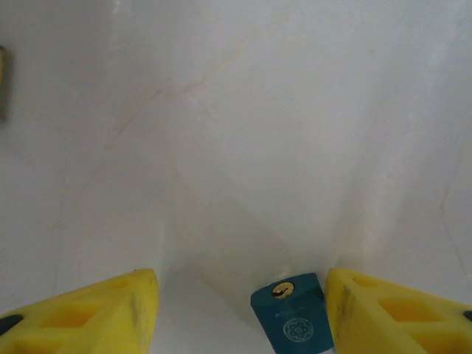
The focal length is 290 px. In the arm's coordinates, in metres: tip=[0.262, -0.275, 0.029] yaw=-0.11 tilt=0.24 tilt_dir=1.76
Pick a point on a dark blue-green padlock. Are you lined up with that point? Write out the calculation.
Dark blue-green padlock: at (289, 306)
Spot straight below the gripper: (243, 267)
Error right in the picture ≈ 0.016 m
Error up in the picture ≈ -0.009 m
Picture right, in the arm's axes = (cos(yaw), sin(yaw)) = (cos(-0.11), sin(-0.11)) = (0.994, -0.110)
Picture up, in the arm's axes = (-sin(yaw), cos(yaw)) = (0.110, 0.994)
Move = error right × picture right + error up × picture up = 0.016 × (0.994, -0.110) + (-0.009) × (0.110, 0.994) = (0.015, -0.011) m
Goal = tip + move = (0.262, -0.275) + (0.015, -0.011) = (0.277, -0.286) m
Length of the move = √(0.015² + (-0.011)²) = 0.019 m
Lined up (within 0.02 m)? 0.019 < 0.02, so yes
